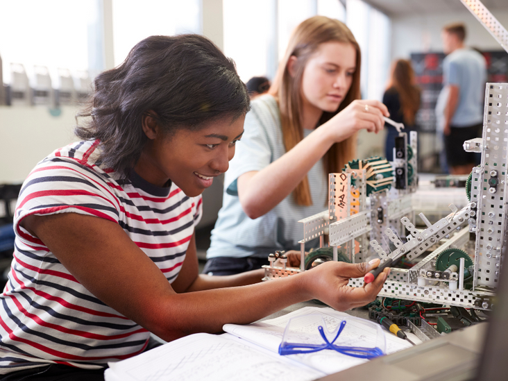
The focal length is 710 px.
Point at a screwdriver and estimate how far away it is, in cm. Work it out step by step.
Location: (394, 329)
Opposite edges: (380, 318), (416, 345)
Span in pixels = √((416 − 380)² + (345 − 318)²) = 45 px
Real span ≈ 7.1 cm
Distance = focal length × real span / span in pixels = 710 × 7.1 / 45 = 112.0 cm
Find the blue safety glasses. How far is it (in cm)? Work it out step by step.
Location: (341, 340)
Opposite edges: (284, 334), (384, 339)
Span in pixels = √((384 − 284)² + (339 − 334)²) = 100 px
Real span ≈ 14.9 cm
Distance = focal length × real span / span in pixels = 710 × 14.9 / 100 = 105.8 cm
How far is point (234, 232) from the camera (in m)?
1.677
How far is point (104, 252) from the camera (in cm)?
109.7
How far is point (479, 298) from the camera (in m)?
1.143
